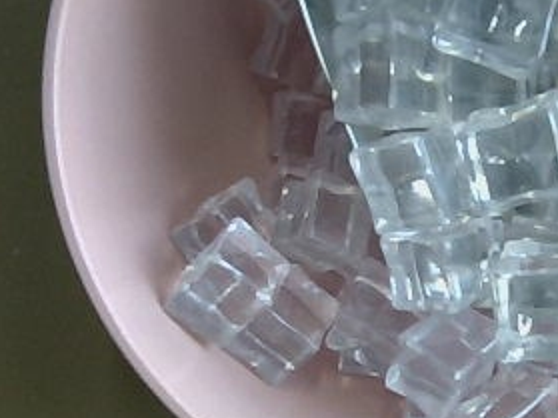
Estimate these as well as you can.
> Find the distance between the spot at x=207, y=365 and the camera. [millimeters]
244 mm
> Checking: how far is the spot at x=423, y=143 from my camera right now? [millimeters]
222 mm
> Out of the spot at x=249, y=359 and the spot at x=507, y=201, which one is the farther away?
The spot at x=249, y=359
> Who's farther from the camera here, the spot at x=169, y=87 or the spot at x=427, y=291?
The spot at x=169, y=87
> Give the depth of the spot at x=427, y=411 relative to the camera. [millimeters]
239 mm
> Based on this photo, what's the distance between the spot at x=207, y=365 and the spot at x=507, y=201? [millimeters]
89 mm
